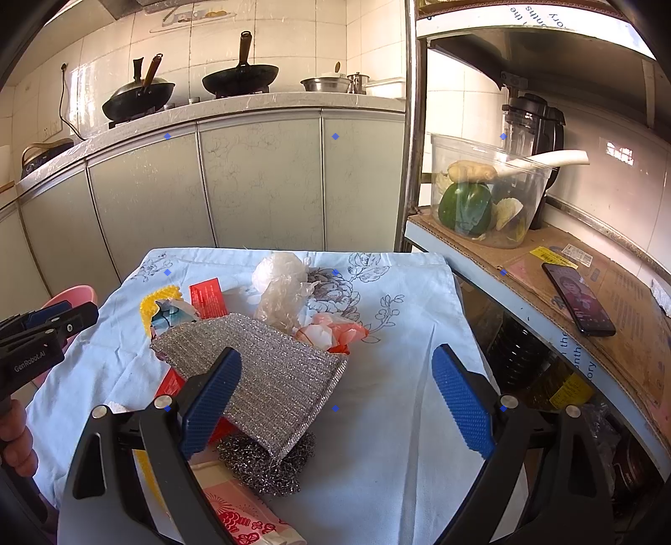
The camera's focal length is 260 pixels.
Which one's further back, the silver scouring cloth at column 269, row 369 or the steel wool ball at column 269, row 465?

The silver scouring cloth.

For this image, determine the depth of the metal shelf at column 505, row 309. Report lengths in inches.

12 inches.

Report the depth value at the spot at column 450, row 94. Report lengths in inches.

26 inches.

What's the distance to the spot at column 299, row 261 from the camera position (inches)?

12 inches.

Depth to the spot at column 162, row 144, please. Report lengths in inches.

22 inches.

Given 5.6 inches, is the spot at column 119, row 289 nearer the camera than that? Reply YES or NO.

NO.

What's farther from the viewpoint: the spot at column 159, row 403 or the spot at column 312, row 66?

The spot at column 312, row 66.

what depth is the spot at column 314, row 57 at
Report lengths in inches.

40 inches.

